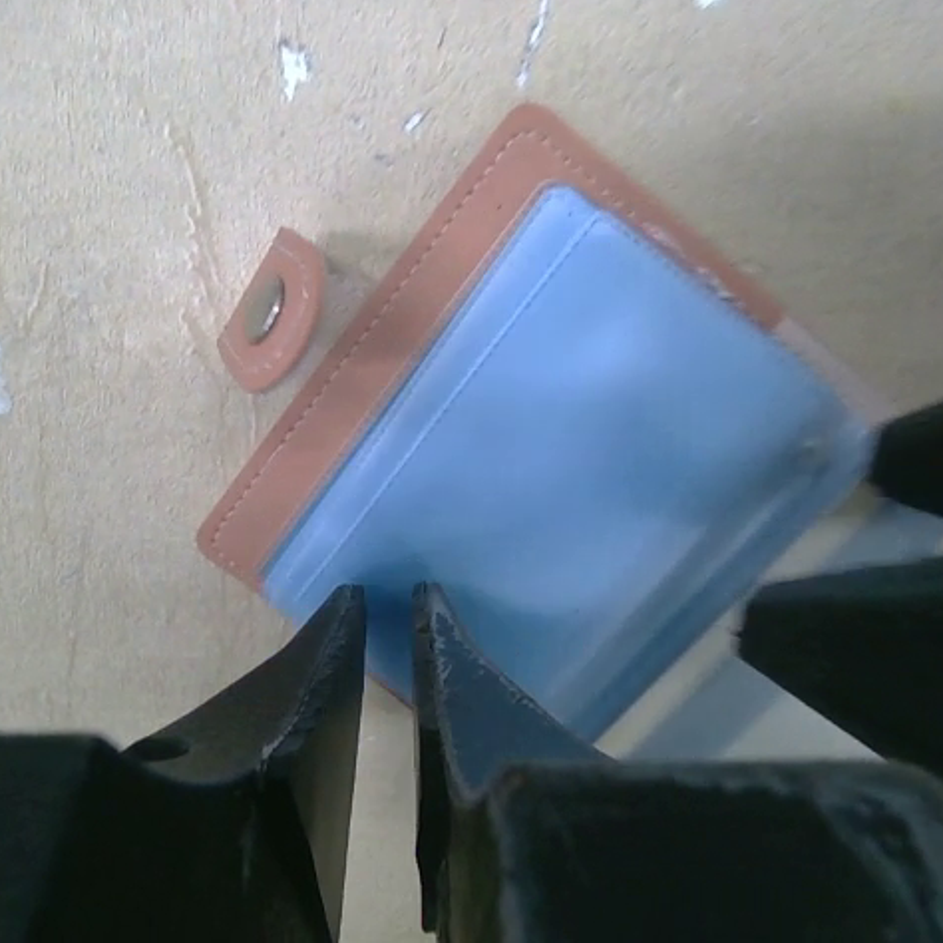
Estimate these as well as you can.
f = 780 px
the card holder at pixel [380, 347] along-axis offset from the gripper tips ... 3.2 centimetres
